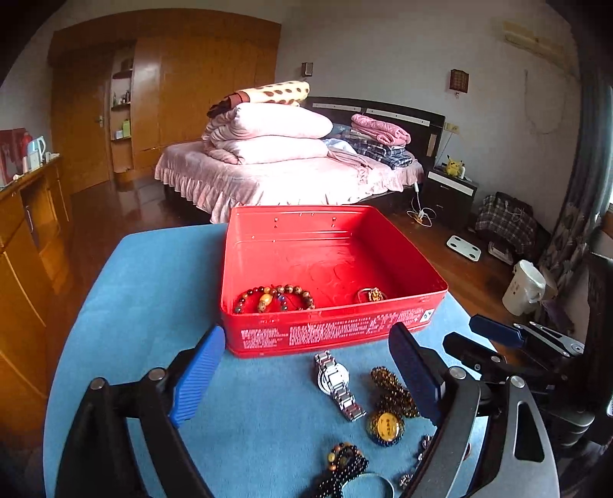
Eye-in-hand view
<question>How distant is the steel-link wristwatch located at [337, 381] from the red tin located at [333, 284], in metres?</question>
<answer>About 0.157 m, straight-line.</answer>
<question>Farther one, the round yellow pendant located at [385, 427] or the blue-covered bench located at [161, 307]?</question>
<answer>The blue-covered bench lies farther out.</answer>
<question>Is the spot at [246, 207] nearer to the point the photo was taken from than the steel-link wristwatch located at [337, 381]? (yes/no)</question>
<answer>No</answer>
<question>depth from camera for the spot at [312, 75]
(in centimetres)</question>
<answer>Depth: 254.5 cm.</answer>
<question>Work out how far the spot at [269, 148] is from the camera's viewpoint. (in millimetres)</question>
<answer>The spot at [269, 148] sits about 1067 mm away.</answer>
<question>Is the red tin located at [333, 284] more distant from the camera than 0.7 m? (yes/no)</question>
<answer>No</answer>
